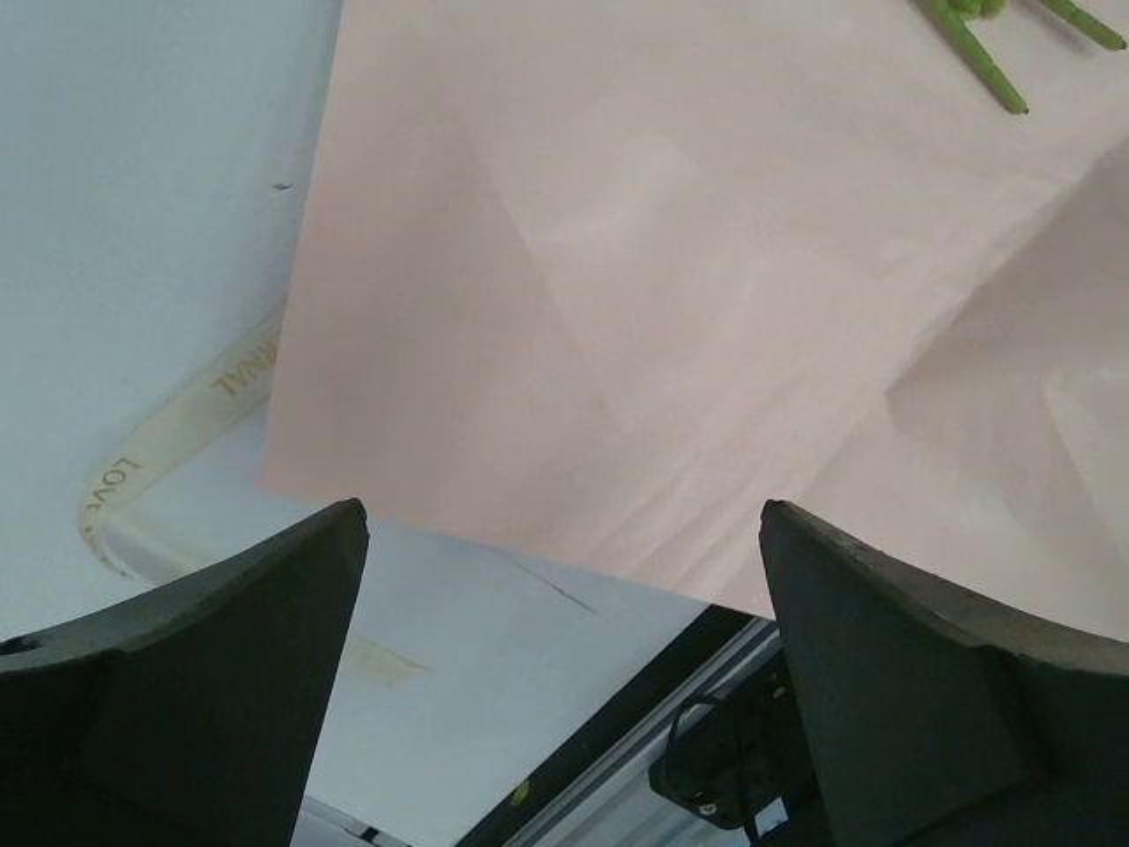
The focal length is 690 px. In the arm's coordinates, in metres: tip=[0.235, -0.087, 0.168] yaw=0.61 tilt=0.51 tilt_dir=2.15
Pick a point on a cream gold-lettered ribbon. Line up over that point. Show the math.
Cream gold-lettered ribbon: pixel (221, 396)
Spot straight below the gripper: (559, 343)
Error right in the image ~ -0.143 m
Error up in the image ~ -0.021 m
Image right, in the arm's axes = (cos(yaw), sin(yaw)) = (cos(0.61), sin(0.61)) = (0.820, 0.573)
Image up, in the arm's axes = (-sin(yaw), cos(yaw)) = (-0.573, 0.820)
Move = error right * image right + error up * image up = -0.143 * (0.820, 0.573) + (-0.021) * (-0.573, 0.820) = (-0.105, -0.099) m
New position = tip + move = (0.235, -0.087) + (-0.105, -0.099) = (0.130, -0.186) m
Length of the move = sqrt((-0.105)**2 + (-0.099)**2) = 0.144 m
Already lined up (within 0.02 m)? 0.144 >= 0.02, so no
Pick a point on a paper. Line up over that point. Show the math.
Paper: pixel (632, 251)
Spot straight below the gripper: (559, 343)
Error right in the image ~ 0.030 m
Error up in the image ~ 0.038 m
Image right, in the arm's axes = (cos(yaw), sin(yaw)) = (cos(0.61), sin(0.61)) = (0.820, 0.573)
Image up, in the arm's axes = (-sin(yaw), cos(yaw)) = (-0.573, 0.820)
Move = error right * image right + error up * image up = 0.030 * (0.820, 0.573) + 0.038 * (-0.573, 0.820) = (0.003, 0.048) m
New position = tip + move = (0.235, -0.087) + (0.003, 0.048) = (0.238, -0.039) m
Length of the move = sqrt(0.003**2 + 0.048**2) = 0.048 m
Already lined up (within 0.02 m)? 0.048 >= 0.02, so no
